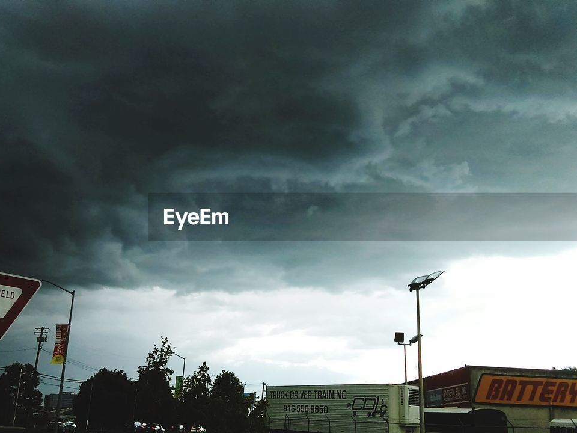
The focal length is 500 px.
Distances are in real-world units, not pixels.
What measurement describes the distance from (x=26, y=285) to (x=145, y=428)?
246 ft

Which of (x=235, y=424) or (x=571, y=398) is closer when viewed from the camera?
(x=235, y=424)

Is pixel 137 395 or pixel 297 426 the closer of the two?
pixel 297 426

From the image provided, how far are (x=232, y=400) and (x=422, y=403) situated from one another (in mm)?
14181

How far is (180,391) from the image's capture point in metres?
58.2

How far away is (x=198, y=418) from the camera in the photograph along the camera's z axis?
4053 centimetres

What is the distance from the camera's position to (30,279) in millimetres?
6062

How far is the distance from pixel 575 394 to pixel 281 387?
27544 mm

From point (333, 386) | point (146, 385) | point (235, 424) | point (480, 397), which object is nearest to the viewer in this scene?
point (235, 424)

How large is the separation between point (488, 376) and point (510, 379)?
2.12m

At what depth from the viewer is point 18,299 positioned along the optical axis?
5.98m

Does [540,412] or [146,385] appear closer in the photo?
[540,412]

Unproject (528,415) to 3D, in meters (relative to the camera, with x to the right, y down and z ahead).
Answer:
(22.09, 18.37, 47.64)

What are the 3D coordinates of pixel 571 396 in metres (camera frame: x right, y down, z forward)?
(26.32, 16.70, 48.17)

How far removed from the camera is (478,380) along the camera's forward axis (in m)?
47.5

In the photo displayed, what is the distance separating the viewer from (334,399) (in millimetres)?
38633

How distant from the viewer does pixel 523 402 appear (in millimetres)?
47971

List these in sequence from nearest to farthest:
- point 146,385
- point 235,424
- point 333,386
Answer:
point 235,424, point 333,386, point 146,385

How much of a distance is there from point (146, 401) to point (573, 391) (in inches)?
1983

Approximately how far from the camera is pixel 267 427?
40.3 meters

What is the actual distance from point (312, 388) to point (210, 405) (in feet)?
32.8

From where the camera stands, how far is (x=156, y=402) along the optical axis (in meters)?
66.8

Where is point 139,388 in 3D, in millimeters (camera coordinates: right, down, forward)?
(-21050, 24286, 69916)
